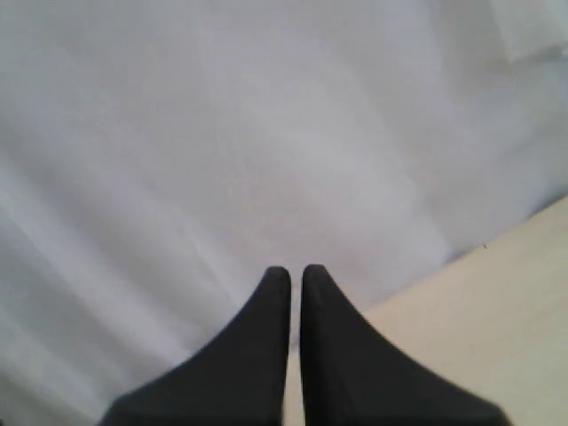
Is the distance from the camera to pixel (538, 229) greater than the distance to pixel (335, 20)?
yes
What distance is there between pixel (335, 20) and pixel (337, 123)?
11.7 cm
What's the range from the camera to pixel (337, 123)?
53.9 cm
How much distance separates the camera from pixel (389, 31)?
50.5 cm
